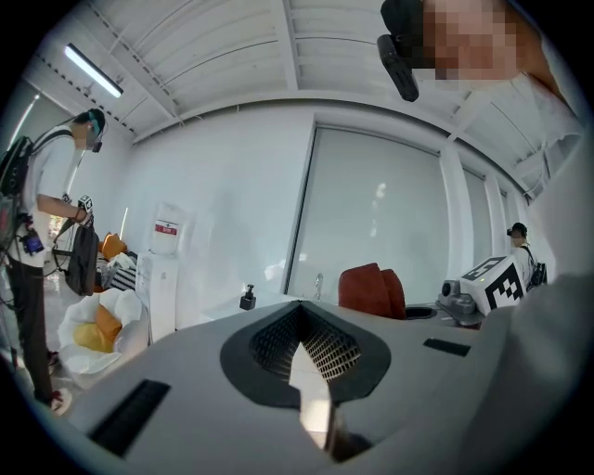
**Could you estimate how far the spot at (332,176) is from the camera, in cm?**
About 126.4 centimeters from the camera.

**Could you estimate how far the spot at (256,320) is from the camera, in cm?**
About 7.3 centimeters from the camera.

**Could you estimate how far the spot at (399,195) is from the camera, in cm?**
About 117.2 centimeters from the camera.

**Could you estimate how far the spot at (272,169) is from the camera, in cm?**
About 116.6 centimeters from the camera.

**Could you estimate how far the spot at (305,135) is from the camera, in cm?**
About 120.0 centimeters from the camera.

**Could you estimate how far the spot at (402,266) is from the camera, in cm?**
About 105.9 centimeters from the camera.

